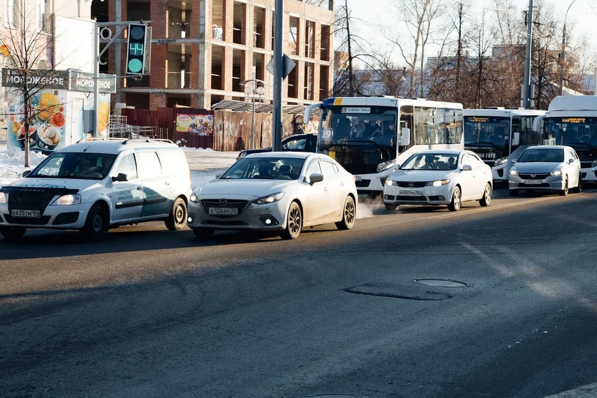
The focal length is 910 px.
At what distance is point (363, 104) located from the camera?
25674 mm

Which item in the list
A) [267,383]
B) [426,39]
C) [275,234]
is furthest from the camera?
[426,39]

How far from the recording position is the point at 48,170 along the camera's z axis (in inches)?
625

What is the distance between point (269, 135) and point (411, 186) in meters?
41.4

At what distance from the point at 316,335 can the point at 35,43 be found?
38028 mm

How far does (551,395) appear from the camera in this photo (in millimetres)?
6141

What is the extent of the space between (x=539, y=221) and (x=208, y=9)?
46.4m

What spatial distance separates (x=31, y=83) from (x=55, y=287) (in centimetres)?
2341

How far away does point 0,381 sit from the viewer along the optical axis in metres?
6.16

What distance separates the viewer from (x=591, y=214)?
21366mm

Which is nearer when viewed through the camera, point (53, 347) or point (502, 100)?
point (53, 347)

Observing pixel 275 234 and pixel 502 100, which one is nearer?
pixel 275 234

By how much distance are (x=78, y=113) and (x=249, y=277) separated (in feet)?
96.8

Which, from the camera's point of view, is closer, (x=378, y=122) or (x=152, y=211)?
(x=152, y=211)

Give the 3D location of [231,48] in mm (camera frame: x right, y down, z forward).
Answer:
(-4798, -10764, 65249)

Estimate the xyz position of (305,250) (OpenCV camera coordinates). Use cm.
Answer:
(10, 78, 1385)

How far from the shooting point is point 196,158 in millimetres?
45496

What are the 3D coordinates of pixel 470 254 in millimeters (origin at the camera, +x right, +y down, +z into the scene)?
(2585, 832, 13655)

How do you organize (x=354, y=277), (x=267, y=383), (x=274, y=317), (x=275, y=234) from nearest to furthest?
(x=267, y=383), (x=274, y=317), (x=354, y=277), (x=275, y=234)

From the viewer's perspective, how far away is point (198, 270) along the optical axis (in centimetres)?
1159

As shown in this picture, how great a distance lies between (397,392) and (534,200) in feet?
68.7

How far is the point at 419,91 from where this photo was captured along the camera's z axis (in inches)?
2553

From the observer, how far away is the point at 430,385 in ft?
20.8
